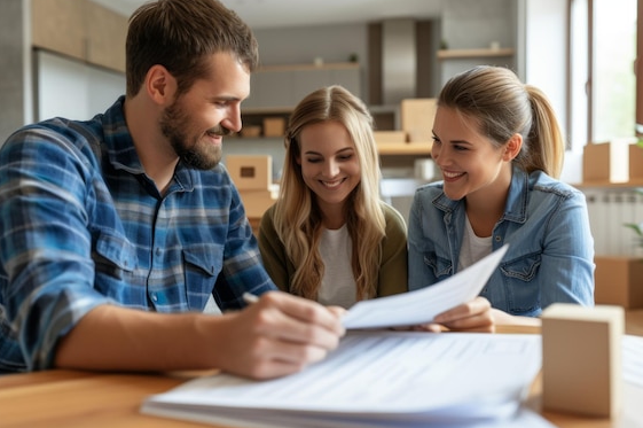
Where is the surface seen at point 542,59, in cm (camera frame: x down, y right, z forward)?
(-141, 201, 626)

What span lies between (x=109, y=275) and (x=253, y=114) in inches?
308

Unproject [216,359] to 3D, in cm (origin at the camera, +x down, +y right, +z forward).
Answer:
(13, -10, 63)

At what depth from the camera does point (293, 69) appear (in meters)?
8.27

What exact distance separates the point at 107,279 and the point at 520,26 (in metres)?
6.13

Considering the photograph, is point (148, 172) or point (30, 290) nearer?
point (30, 290)

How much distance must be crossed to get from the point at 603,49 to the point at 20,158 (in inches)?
215

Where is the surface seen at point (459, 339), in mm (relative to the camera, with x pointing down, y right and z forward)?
(143, 158, 789)

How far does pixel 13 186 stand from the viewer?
0.83 m

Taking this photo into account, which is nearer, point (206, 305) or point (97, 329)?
point (97, 329)

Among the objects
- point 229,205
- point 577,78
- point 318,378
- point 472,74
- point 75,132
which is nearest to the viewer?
point 318,378

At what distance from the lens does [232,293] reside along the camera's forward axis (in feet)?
3.98

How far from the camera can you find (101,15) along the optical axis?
6.89 metres

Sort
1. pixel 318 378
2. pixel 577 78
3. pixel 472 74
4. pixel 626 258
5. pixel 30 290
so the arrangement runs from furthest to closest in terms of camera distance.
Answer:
pixel 577 78, pixel 626 258, pixel 472 74, pixel 30 290, pixel 318 378

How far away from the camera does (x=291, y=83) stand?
27.3ft

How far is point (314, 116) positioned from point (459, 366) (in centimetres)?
123

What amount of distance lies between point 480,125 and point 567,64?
17.0 feet

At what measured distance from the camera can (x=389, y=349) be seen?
2.40ft

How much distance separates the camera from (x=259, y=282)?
1.20 m

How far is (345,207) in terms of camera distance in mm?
1847

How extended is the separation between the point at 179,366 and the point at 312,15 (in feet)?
25.4

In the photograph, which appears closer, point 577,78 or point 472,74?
point 472,74

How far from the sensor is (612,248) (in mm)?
4880
